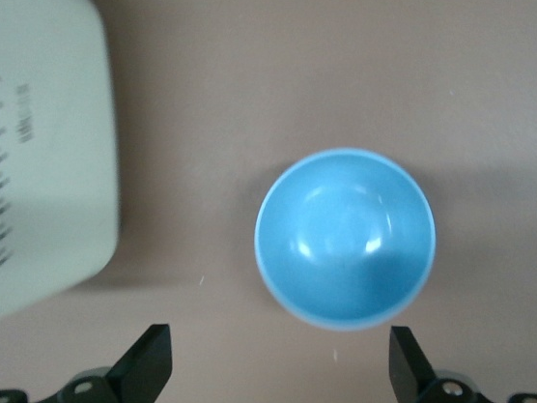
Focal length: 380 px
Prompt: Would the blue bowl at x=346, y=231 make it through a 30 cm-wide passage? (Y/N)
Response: Y.

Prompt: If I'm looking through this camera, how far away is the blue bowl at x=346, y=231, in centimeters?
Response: ~32.1 cm.

